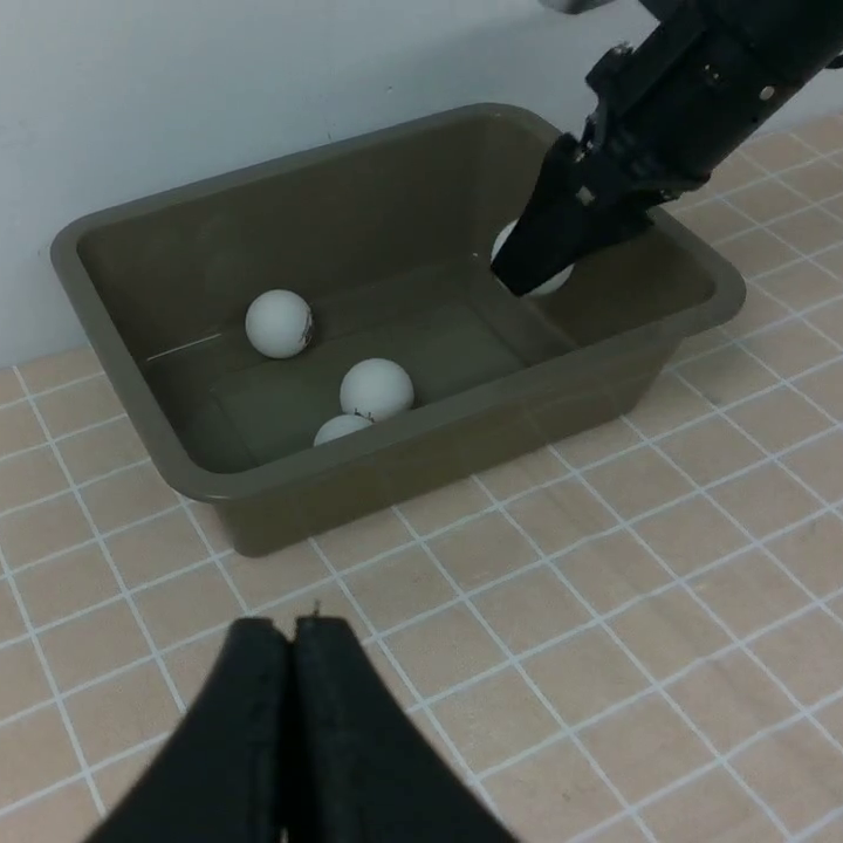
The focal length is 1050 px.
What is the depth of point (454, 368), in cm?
62.0
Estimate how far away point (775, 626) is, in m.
0.49
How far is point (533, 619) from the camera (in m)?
0.50
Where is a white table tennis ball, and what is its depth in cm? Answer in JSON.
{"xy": [276, 323], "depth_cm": 60.3}
